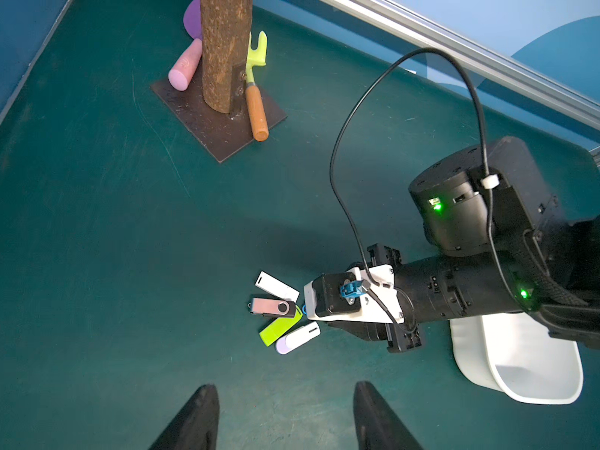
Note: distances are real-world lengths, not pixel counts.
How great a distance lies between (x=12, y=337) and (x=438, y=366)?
489 mm

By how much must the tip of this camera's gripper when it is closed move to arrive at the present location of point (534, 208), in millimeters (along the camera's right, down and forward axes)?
(143, -63, 63)

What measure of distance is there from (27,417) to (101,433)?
6.4 cm

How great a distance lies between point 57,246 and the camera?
0.26m

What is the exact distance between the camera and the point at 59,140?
0.29 meters

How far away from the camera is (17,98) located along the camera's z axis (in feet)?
0.95

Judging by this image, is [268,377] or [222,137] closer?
[268,377]

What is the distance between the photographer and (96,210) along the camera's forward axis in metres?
0.28

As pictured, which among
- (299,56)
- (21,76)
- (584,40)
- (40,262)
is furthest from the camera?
(584,40)

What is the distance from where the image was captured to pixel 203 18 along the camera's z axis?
26.9 centimetres

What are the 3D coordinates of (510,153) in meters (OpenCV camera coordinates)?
(0.127, -0.040, 0.160)

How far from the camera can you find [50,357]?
0.23 meters

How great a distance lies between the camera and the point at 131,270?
0.27 meters

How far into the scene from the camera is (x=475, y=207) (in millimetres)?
164

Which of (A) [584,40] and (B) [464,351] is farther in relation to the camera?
(A) [584,40]

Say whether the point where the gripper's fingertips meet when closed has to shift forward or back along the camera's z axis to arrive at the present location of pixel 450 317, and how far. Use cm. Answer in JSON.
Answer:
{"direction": "forward", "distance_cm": 11.6}

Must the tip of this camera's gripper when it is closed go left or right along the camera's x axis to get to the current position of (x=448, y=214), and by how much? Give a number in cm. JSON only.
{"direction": "right", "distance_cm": 10.3}

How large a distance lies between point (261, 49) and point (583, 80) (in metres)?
0.66

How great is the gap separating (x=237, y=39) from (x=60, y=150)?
0.24 meters

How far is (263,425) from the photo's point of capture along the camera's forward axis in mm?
264

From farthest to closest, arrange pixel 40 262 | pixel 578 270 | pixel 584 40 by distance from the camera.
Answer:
pixel 584 40
pixel 40 262
pixel 578 270

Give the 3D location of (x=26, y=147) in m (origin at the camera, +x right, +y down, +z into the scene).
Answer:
(-0.312, -0.082, 0.275)

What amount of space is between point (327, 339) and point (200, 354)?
150 millimetres

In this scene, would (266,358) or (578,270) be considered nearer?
(578,270)

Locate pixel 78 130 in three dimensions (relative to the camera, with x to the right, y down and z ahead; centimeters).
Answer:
(-27.0, -10.7, 29.7)

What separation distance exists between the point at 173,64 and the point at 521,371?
26.39 inches

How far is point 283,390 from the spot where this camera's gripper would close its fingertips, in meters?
0.23
